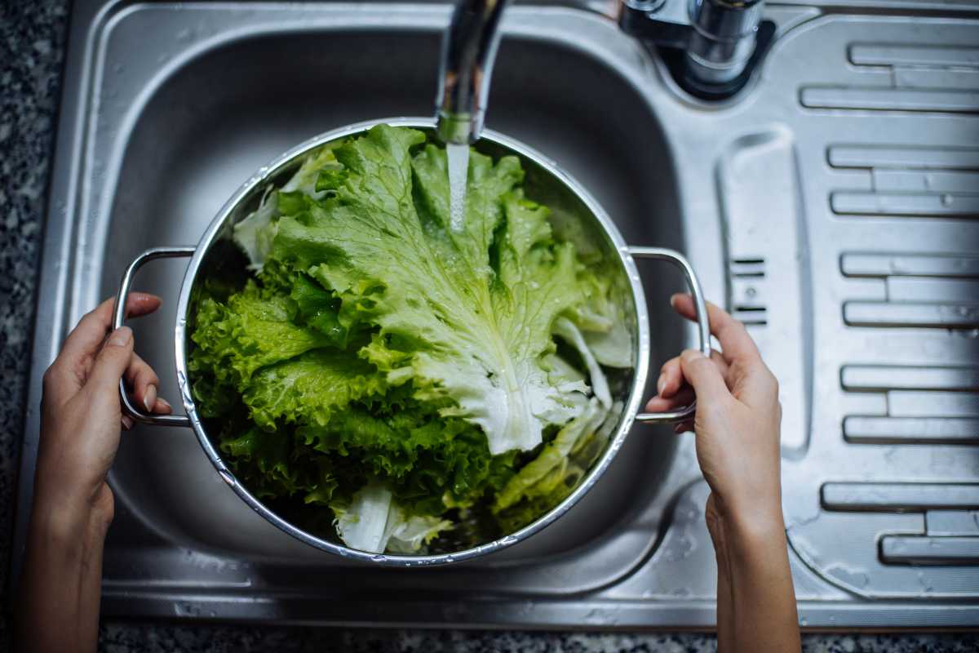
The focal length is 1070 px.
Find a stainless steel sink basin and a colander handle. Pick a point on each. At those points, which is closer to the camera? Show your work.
Stainless steel sink basin: pixel (316, 101), depth ≈ 70.4 cm
Colander handle: pixel (121, 319), depth ≈ 55.5 cm
Comparison: 55.5 < 70.4
Closer: colander handle
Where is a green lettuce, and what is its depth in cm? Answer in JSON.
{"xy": [407, 348], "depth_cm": 50.9}
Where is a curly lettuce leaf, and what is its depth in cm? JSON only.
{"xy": [445, 281], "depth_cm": 52.9}
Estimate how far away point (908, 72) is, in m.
0.671
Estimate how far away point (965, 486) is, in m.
0.622
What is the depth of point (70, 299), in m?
0.616
